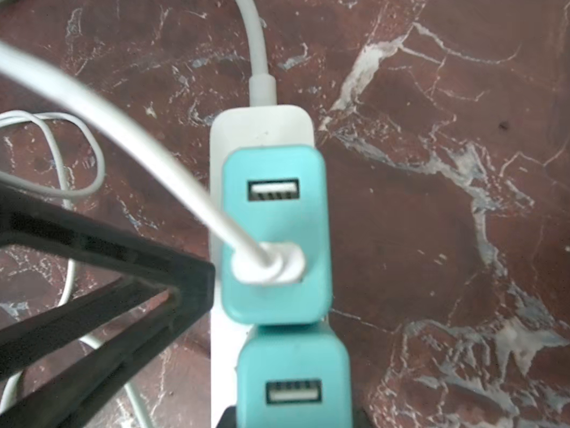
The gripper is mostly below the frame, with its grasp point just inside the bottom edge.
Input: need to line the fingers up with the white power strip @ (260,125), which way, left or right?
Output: Left!
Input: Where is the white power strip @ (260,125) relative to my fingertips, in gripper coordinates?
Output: Left by 1.3cm; up by 5.6cm; forward by 7.6cm
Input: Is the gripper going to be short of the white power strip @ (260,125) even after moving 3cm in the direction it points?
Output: Yes
